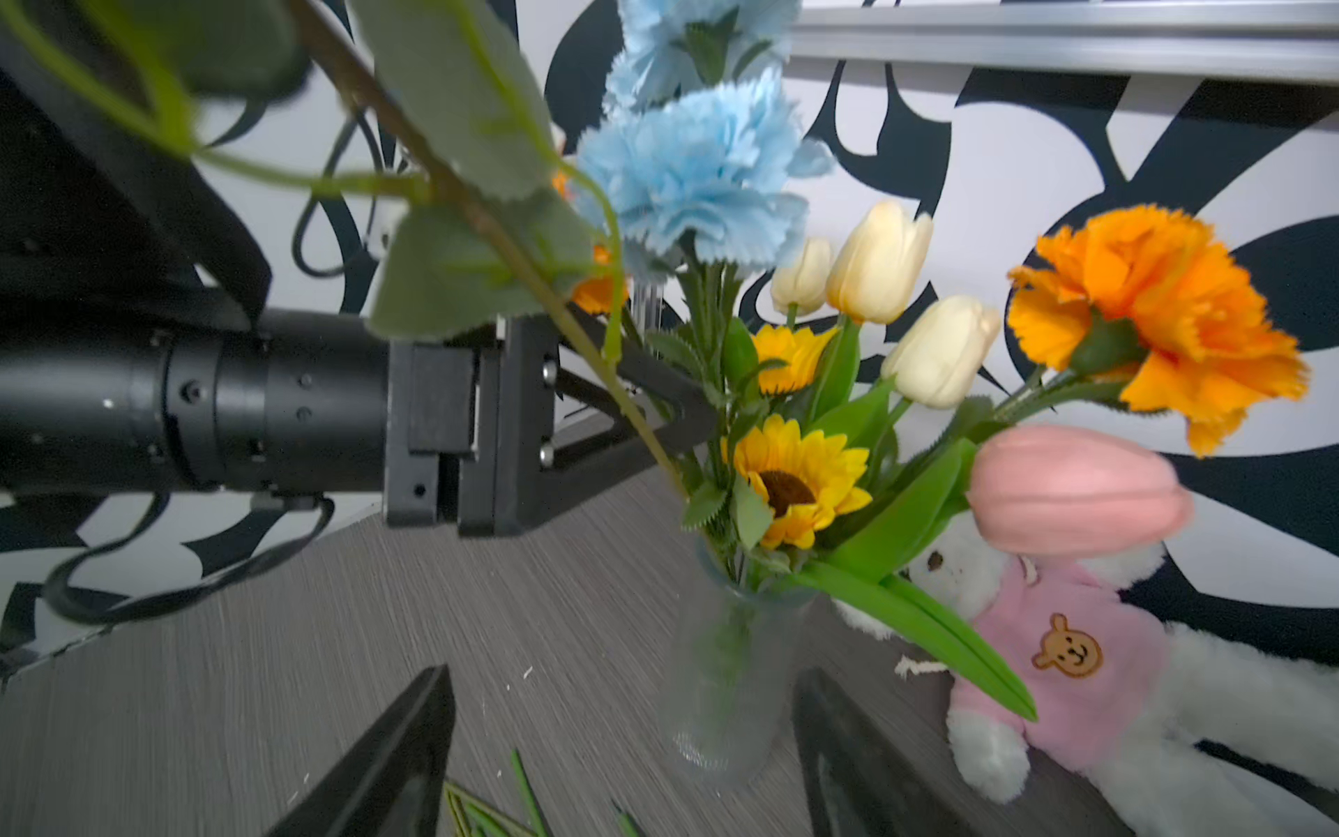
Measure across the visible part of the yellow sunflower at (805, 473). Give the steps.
True size ~ 4.5 cm
Endpoints: (788, 421), (824, 527)
Size in the image = sqrt((824 - 788)**2 + (527 - 421)**2) = 112 px
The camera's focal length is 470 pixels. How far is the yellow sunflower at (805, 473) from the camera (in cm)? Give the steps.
Depth = focal length * true size / size in the image = 470 * 4.5 / 112 = 18.9 cm
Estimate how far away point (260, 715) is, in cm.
35.5
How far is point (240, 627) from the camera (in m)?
0.41
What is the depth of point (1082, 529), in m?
0.12
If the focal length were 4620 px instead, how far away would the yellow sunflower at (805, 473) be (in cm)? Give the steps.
Depth = focal length * true size / size in the image = 4620 * 4.5 / 112 = 185.6 cm
